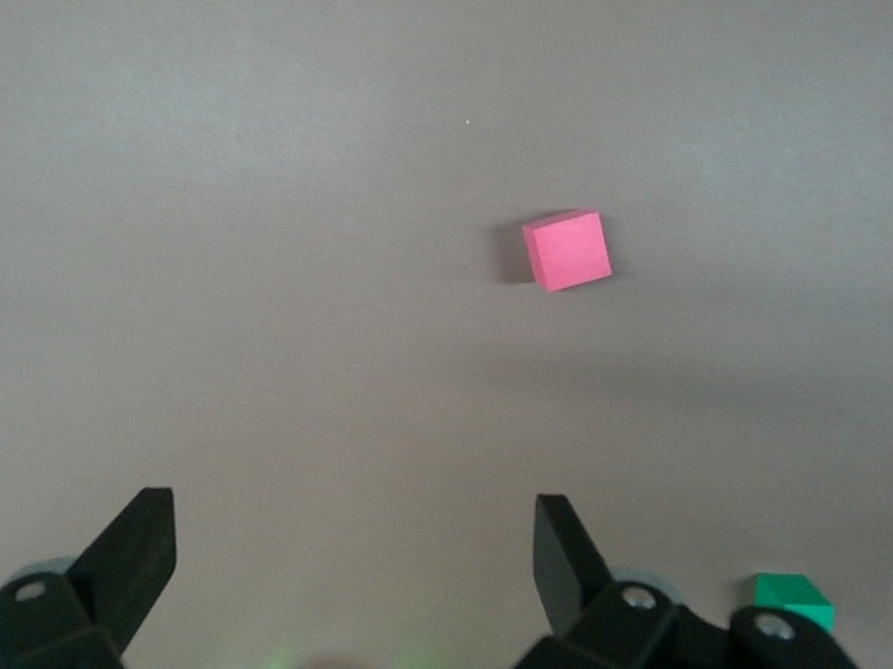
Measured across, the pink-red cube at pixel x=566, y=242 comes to 2.6 inches.
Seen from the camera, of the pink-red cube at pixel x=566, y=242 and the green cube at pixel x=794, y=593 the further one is the green cube.
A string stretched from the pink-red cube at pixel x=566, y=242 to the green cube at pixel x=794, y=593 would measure 17.8 inches.
